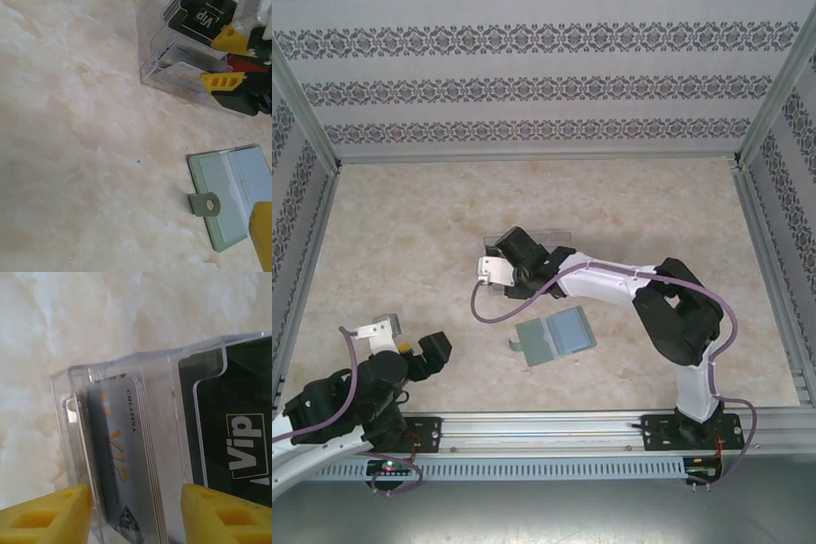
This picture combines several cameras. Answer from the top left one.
Q1. With 300 millimeters more along my pointing direction, would I still be short of the card holder located at (236, 191)?
a) Yes
b) No
A1. b) No

Q2. With 100 millimeters more along my pointing direction, would I still be short of the black VIP card located at (204, 12)?
a) No
b) Yes
A2. b) Yes

Q3. Could you tell me the side and height adjustment to line the gripper up with the black VIP card located at (204, 12)?
a) left by 93 millimeters; up by 49 millimeters
b) right by 93 millimeters; up by 49 millimeters
c) right by 93 millimeters; down by 49 millimeters
d) left by 93 millimeters; down by 49 millimeters
A3. b) right by 93 millimeters; up by 49 millimeters

Q4. need to line the fingers up with the card holder located at (236, 191), which way, left or right?
a) right
b) left
A4. a) right

